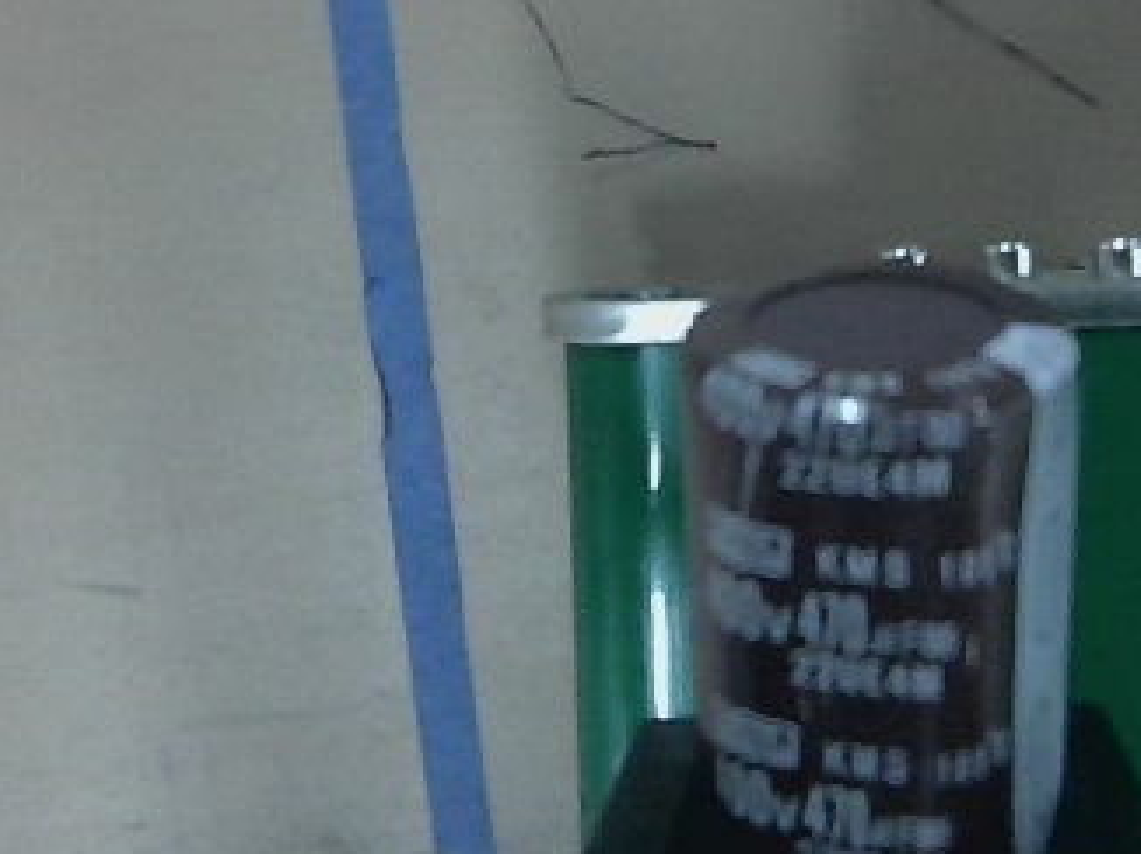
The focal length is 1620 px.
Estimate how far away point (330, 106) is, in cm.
27.5
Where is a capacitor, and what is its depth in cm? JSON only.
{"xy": [880, 411], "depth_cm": 11.8}
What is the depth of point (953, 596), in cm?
12.2
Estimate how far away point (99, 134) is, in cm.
27.4
